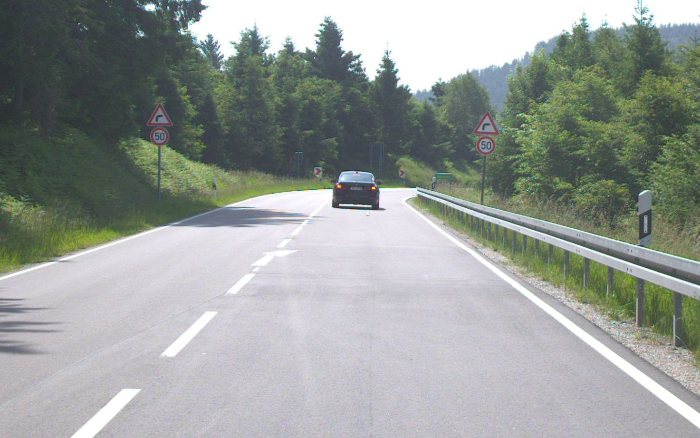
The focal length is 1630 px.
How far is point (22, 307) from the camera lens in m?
18.0

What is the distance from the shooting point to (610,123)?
56.2 meters

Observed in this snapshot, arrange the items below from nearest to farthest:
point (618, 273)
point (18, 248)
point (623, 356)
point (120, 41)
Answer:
point (623, 356) → point (618, 273) → point (18, 248) → point (120, 41)

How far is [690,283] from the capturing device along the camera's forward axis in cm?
1405

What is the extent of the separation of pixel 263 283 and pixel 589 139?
3891cm

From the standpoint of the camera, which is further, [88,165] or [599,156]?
[599,156]

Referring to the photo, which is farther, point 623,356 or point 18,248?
point 18,248

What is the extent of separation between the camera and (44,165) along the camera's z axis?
46.4 m

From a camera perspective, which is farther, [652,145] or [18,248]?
[652,145]

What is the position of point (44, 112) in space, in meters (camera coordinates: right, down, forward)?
(-9.88, -3.40, 52.69)

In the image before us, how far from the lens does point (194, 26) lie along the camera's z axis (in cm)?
6813

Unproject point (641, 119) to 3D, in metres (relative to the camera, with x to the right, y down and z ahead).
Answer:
(10.17, -3.46, 56.59)

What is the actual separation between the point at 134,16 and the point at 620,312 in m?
47.7

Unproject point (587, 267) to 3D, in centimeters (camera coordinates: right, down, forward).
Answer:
(325, 67, 2232)

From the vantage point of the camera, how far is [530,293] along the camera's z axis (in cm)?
2004

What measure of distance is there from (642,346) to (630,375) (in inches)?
94.4

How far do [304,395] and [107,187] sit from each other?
38526 mm

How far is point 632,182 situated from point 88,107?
18.2 meters

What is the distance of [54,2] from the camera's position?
53020mm

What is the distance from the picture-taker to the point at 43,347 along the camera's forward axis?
1375 centimetres

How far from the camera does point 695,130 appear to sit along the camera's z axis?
180 feet

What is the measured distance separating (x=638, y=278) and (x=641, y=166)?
124ft

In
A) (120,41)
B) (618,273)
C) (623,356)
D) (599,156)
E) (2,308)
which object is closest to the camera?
(623,356)
